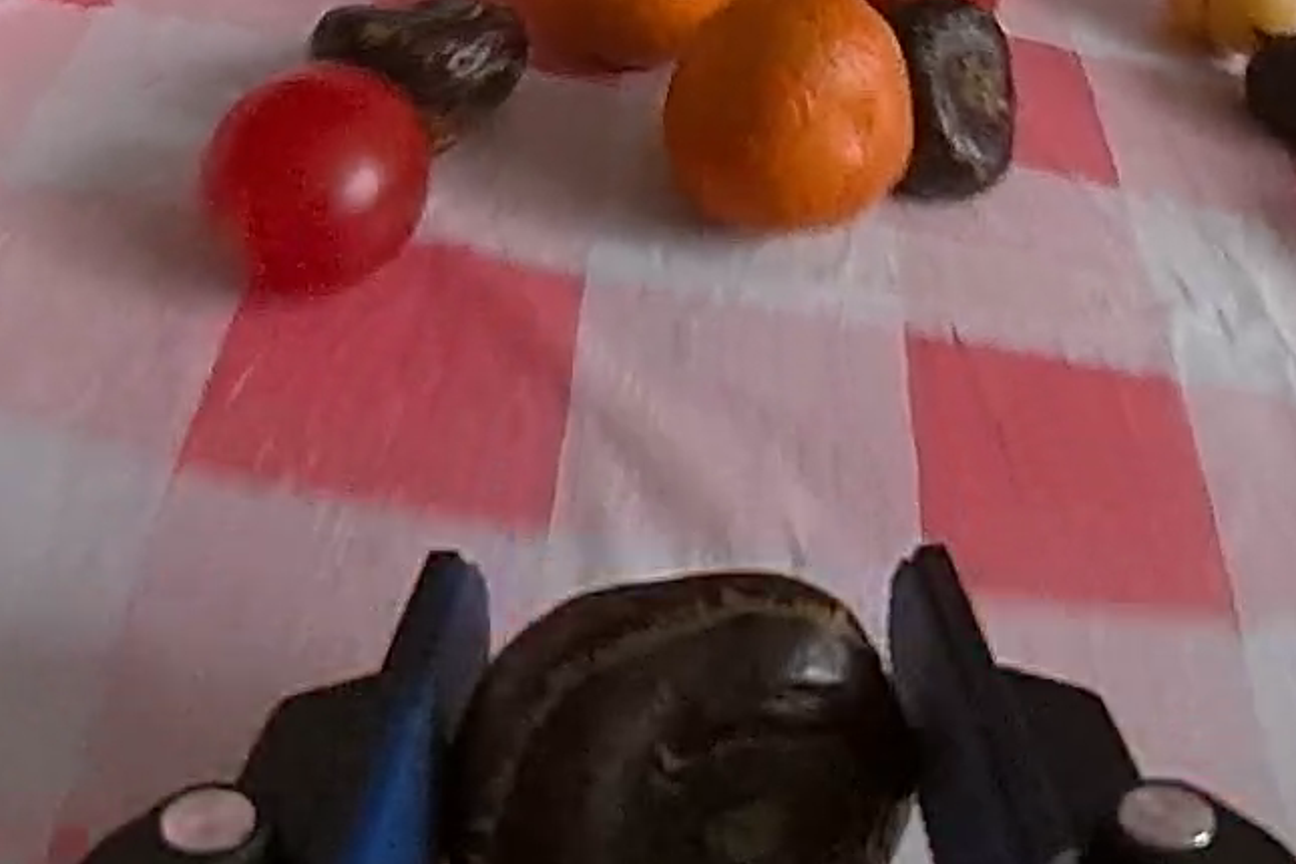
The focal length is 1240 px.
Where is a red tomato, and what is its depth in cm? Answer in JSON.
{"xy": [314, 169], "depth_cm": 18.3}
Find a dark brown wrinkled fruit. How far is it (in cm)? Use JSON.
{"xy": [672, 768], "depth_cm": 9.3}
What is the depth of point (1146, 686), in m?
0.17
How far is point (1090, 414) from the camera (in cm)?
21.4
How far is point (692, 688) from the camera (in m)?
0.10
